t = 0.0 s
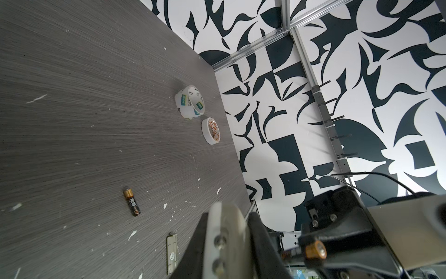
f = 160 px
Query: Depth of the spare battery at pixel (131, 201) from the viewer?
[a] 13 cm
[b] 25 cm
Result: [b]
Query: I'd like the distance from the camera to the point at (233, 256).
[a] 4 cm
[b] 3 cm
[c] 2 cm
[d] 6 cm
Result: [d]
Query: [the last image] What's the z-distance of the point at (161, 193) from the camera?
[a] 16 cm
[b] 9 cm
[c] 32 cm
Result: [c]
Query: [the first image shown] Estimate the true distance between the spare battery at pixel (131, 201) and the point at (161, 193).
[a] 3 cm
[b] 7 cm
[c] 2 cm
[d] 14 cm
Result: [b]
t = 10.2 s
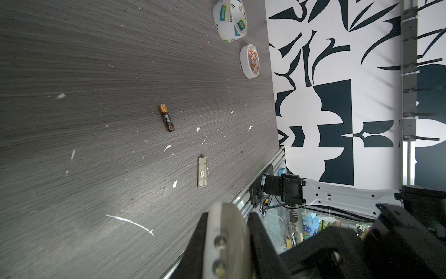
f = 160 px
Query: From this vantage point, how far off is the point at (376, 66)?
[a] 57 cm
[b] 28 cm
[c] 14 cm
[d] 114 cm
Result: [a]
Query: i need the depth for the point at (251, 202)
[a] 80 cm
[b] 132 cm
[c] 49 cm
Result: [c]
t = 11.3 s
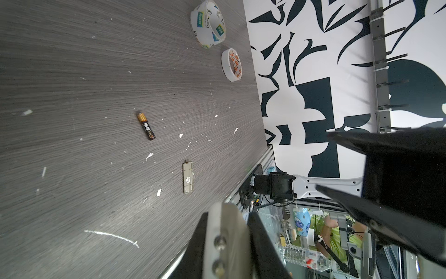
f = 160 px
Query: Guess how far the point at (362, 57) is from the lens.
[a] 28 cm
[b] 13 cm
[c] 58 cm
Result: [c]
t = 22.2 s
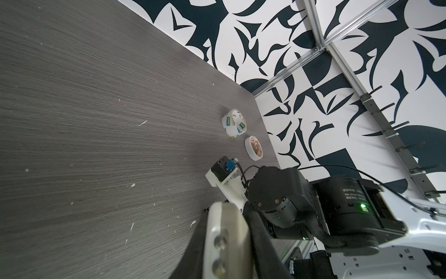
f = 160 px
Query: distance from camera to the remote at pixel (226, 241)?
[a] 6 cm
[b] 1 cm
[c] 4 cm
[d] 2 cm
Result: [a]
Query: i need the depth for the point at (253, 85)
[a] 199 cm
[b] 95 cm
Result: [b]
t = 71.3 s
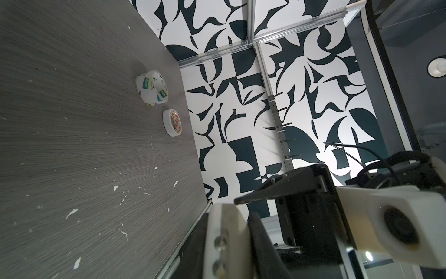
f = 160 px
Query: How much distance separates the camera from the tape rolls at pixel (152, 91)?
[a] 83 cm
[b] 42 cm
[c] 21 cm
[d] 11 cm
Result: [b]
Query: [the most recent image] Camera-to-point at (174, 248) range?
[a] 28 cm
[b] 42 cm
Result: [b]
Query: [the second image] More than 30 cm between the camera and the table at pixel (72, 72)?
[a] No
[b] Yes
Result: [a]
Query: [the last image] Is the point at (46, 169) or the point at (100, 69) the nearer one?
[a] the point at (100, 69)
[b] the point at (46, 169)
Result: [b]
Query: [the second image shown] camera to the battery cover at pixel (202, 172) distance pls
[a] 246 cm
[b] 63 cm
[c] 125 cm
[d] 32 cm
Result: [d]
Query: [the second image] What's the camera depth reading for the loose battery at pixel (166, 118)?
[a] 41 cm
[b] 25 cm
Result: [b]
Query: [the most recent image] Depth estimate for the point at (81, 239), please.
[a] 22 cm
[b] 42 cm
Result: [a]
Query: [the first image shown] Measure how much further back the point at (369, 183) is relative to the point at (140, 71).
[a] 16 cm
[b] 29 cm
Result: [b]
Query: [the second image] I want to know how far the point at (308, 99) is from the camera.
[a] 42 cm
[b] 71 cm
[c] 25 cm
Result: [b]
